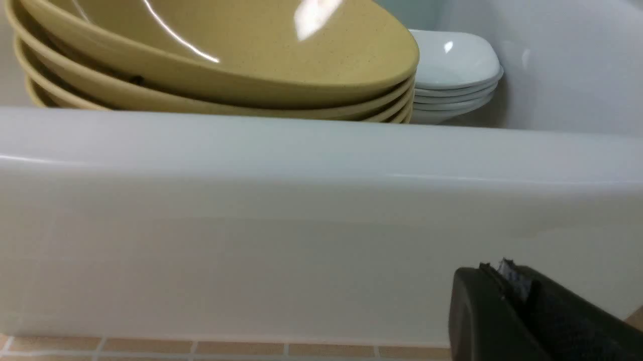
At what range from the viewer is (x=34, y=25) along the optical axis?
0.647ft

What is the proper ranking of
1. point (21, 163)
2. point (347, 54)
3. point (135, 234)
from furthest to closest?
point (347, 54) → point (135, 234) → point (21, 163)

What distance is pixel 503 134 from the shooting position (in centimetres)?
14.5

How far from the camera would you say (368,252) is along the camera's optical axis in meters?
0.174

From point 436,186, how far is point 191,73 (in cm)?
10.5

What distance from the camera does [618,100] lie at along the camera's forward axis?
0.884ft

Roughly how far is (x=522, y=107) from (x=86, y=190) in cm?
34.4

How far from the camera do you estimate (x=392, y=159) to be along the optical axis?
0.133m

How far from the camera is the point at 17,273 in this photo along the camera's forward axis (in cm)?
18.9

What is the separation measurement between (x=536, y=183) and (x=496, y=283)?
42mm

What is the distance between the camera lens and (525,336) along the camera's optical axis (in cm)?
8.3

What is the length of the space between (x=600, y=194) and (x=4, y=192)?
16.9cm

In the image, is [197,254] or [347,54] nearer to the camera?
[197,254]

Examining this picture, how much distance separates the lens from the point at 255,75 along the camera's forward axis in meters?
0.178

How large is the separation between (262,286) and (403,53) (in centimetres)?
15.5

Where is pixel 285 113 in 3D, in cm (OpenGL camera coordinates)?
(-1.6, 3.0, -19.0)

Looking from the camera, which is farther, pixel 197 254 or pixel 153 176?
pixel 197 254

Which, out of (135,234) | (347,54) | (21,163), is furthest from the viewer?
(347,54)

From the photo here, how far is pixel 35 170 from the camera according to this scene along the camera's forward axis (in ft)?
0.404

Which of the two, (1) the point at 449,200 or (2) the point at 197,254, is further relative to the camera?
(2) the point at 197,254

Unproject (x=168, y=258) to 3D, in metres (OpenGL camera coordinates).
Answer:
(-0.061, -0.029, -0.181)

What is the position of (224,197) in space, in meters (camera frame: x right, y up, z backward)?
(-0.028, -0.003, -0.128)
